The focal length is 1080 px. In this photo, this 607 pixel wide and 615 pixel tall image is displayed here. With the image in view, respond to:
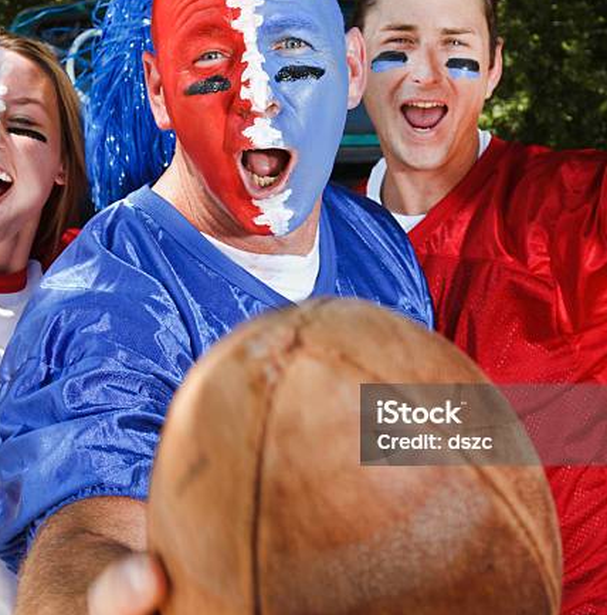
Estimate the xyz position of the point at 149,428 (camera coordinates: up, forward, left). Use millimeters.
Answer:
(-154, 1384, 197)

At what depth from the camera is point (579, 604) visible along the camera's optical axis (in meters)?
2.13

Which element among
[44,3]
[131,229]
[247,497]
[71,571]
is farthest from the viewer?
[44,3]

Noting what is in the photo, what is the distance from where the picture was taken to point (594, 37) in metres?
7.67

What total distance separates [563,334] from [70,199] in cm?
111

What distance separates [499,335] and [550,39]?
5.39 m

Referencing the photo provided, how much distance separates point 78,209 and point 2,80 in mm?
331

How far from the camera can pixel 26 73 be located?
237 centimetres

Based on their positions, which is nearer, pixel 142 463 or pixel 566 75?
pixel 142 463

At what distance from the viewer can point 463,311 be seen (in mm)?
2188

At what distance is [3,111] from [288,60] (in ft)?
2.94

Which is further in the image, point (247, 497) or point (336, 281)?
point (336, 281)

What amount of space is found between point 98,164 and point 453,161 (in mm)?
780

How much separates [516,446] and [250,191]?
2.55 ft

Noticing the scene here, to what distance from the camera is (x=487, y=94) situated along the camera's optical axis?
8.19 ft

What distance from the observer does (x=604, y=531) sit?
2201mm

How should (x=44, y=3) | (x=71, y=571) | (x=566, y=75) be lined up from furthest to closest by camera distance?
(x=44, y=3) → (x=566, y=75) → (x=71, y=571)

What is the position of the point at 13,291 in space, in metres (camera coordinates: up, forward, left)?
(0.03, 2.29, 0.62)

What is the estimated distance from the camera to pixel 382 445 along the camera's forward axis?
34.6 inches

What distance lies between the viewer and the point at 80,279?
153cm

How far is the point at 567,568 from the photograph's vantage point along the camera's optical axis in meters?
2.14

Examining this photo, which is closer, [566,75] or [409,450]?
[409,450]

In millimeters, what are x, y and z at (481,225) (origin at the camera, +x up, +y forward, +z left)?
(172, 2264, -372)
